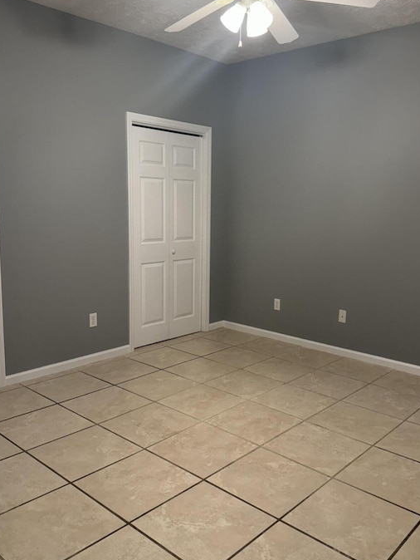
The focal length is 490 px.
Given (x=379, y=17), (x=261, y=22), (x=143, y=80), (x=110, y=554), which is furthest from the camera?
(x=143, y=80)

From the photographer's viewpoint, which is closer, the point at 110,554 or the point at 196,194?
the point at 110,554

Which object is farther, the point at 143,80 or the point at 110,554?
the point at 143,80

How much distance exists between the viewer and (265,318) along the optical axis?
4944 millimetres

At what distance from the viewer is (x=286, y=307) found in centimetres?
473

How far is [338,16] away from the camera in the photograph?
3499 millimetres

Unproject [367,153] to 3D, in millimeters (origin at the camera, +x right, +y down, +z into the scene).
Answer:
(1298, -1044, 4000)

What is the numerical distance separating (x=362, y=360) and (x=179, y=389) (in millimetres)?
1646

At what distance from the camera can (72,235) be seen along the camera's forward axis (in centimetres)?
388

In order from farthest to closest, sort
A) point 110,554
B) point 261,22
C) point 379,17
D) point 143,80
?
point 143,80 → point 379,17 → point 261,22 → point 110,554

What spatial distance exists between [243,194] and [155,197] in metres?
0.96

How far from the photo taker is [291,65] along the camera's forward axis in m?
4.41

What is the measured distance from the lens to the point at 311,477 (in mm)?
2445

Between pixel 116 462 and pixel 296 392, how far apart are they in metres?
1.45

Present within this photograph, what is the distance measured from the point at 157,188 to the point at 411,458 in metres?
3.03

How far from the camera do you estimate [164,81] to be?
4368 millimetres

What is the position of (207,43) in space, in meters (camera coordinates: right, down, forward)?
(-0.02, -2.05, 4.24)

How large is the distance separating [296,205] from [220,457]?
2613mm

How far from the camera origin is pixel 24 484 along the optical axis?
7.85 feet

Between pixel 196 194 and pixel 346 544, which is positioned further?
pixel 196 194

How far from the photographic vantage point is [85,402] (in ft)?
11.0

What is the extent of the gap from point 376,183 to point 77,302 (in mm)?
2596

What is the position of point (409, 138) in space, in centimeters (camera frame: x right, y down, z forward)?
(155, -110, 374)
